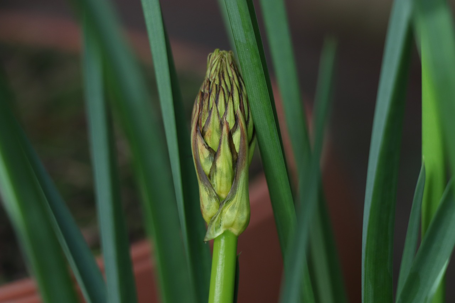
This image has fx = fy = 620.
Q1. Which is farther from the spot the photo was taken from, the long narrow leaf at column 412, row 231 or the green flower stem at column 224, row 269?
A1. The long narrow leaf.

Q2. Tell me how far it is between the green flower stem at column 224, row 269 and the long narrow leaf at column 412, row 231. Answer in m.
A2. 0.064 m.

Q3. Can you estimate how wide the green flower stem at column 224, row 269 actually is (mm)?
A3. 6 mm.

